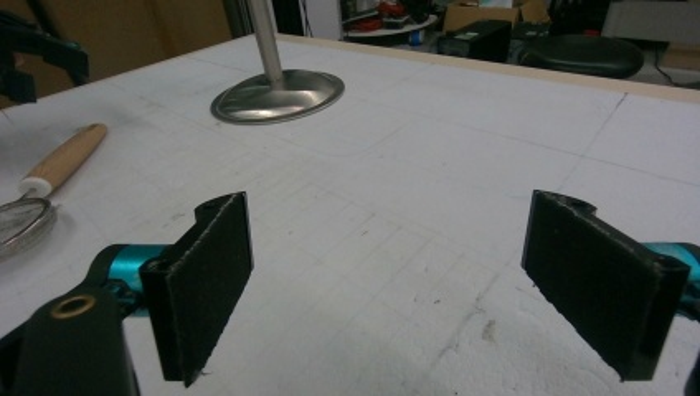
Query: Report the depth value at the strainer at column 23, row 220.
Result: around 251mm
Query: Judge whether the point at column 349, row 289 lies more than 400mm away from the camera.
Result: no
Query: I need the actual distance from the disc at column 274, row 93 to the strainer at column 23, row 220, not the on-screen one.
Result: around 238mm
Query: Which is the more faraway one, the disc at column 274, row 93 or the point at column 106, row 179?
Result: the disc at column 274, row 93
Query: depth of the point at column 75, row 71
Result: around 327mm
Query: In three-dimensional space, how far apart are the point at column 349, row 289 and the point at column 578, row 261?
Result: around 115mm
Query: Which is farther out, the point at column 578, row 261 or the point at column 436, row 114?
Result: the point at column 436, row 114
